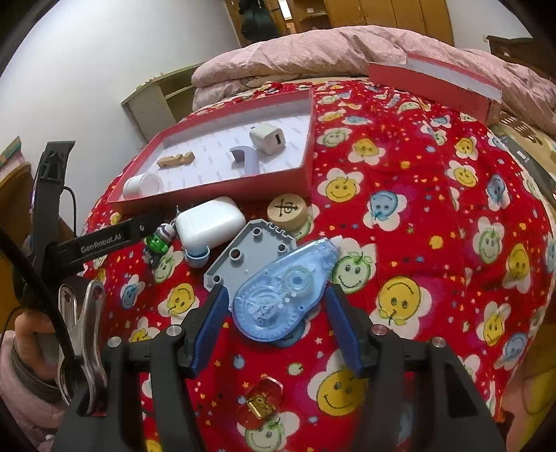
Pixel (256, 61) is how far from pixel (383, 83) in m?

They're about 0.527 m apart.

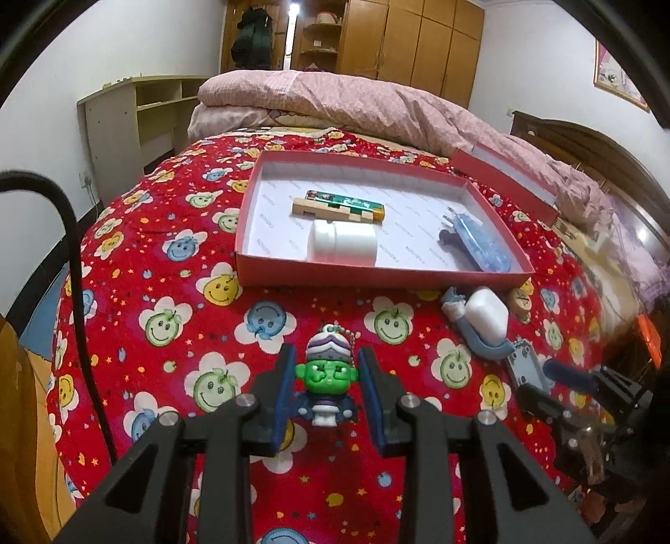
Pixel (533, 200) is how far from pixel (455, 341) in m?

They're about 0.445 m apart.

